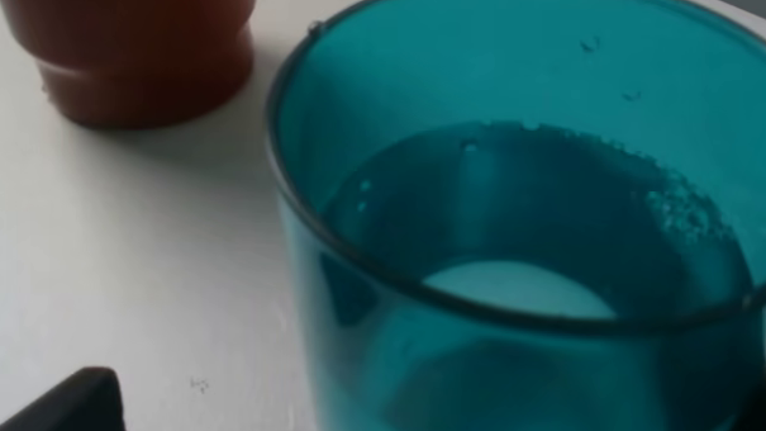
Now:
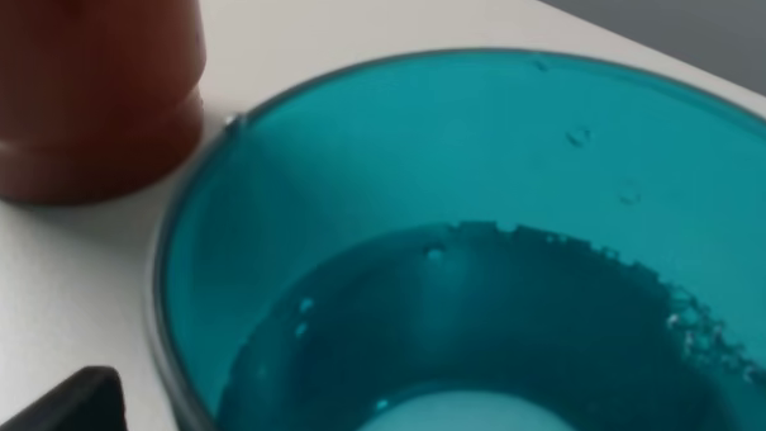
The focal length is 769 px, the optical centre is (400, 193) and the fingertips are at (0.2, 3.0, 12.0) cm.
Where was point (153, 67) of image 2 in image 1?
[211, 3]
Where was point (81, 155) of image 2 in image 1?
[148, 83]
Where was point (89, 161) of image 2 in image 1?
[155, 89]
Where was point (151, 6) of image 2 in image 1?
out of view
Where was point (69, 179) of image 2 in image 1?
[138, 105]
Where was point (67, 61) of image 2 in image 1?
out of view
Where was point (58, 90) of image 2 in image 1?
[128, 23]
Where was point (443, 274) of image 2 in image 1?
[478, 165]
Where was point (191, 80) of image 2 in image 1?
[244, 15]
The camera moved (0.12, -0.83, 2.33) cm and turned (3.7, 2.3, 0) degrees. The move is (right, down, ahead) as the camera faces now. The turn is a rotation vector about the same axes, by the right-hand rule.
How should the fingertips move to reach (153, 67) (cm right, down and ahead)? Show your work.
Match in image 1: (211, 3)
Lens distortion: small
With the camera's turn undone = (211, 3) rotated by (-3.7, -2.3, 0) degrees = (181, 53)
Disparity in x = 181 - 153 = 28 px
Pixels from centre = 181 - 400 = -219 px
Depth = (focal length * move right - pixels from centre * move ahead) / disparity = (769 * 0.12 - (-219) * 2.33) / 28 = (92.28 - (-510.27)) / 28 = 602.55 / 28 = 21.5 cm
Right of the camera = (x - centre x) * depth / focal length = (153 - 400) * 21.5 / 769 = -6.9 cm
Down from the camera = (y - centre y) * depth / focal length = (67 - 193) * 21.5 / 769 = -3.5 cm
Offset = (right, down, depth) - fingertips = (-6.9, -3.5, 21.5) - (0.2, 3.0, 12.0) = (-7.1, -6.5, 9.5) cm
Is that point where the fingertips would close? no
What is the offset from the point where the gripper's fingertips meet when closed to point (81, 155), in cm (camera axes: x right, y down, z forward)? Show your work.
Match in image 1: (148, 83)
Lens distortion: small
With the camera's turn undone = (148, 83) rotated by (-3.7, -2.3, 0) degrees = (115, 132)
Disparity in x = 115 - 81 = 34 px
Pixels from centre = 115 - 400 = -285 px
Depth = (focal length * move right - pixels from centre * move ahead) / disparity = (769 * 0.12 - (-285) * 2.33) / 34 = (92.28 - (-664.05)) / 34 = 756.33 / 34 = 22.2 cm
Right of the camera = (x - centre x) * depth / focal length = (81 - 400) * 22.2 / 769 = -9.2 cm
Down from the camera = (y - centre y) * depth / focal length = (155 - 193) * 22.2 / 769 = -1.1 cm
Offset = (right, down, depth) - fingertips = (-9.2, -1.1, 22.2) - (0.2, 3.0, 12.0) = (-9.4, -4.1, 10.2) cm
Is that point where the fingertips would close? no
